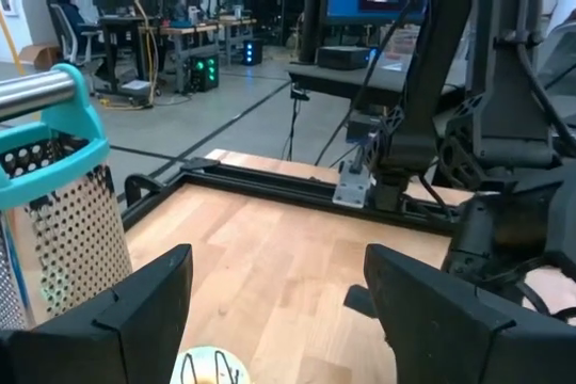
- end effector lateral offset to the grater at (19, 203) (inches; use signs: + is right): -6
- fingertips to the grater at (19, 203) along approach axis (inches): 4
